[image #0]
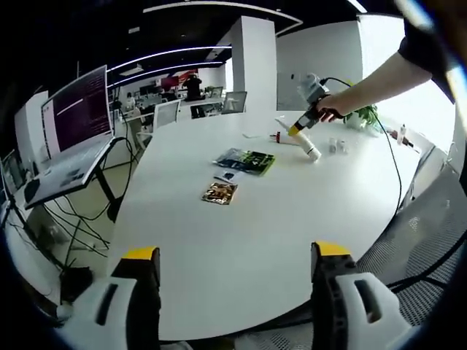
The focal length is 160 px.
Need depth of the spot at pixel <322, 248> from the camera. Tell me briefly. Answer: Maybe 8.5 centimeters.
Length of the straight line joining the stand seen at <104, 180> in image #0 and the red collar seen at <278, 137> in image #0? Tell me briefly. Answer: Roughly 74.2 centimeters.
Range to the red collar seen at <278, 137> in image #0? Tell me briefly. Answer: 55.7 centimeters from the camera.
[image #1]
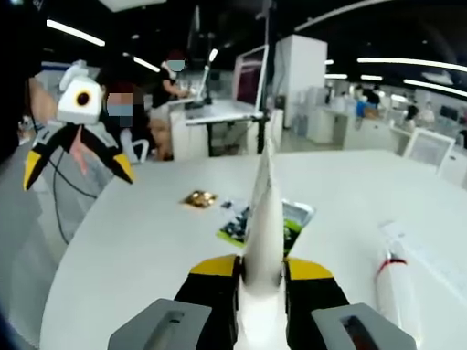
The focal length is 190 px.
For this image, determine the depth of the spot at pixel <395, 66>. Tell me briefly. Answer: Around 278.8 centimeters.
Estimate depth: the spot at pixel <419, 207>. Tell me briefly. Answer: Close to 30.9 centimeters.
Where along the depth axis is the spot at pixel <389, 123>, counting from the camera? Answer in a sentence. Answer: It's roughly 187.5 centimeters from the lens.
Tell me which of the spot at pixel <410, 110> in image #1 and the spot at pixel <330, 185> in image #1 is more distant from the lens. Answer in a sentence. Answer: The spot at pixel <410, 110> in image #1 lies farther out.
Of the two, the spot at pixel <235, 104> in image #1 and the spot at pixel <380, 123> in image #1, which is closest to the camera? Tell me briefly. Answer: Going with the spot at pixel <235, 104> in image #1.
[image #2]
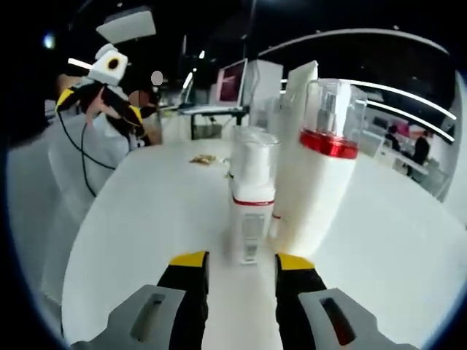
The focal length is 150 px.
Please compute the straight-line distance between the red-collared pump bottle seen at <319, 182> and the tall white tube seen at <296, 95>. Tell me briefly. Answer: Close to 7.7 centimeters.
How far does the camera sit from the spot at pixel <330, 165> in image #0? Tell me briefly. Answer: Estimated at 41.3 centimeters.
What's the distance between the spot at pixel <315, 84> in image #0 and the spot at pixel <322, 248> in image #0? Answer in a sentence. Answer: It's about 38.7 centimeters.
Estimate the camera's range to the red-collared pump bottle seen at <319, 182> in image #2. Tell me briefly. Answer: 9.1 centimeters.
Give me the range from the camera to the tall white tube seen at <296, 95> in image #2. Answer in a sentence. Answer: The depth is 11.1 centimeters.
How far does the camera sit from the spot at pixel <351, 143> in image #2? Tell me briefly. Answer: Depth: 8.1 centimeters.
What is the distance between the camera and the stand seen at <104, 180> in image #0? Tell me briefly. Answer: Roughly 47.0 centimeters.
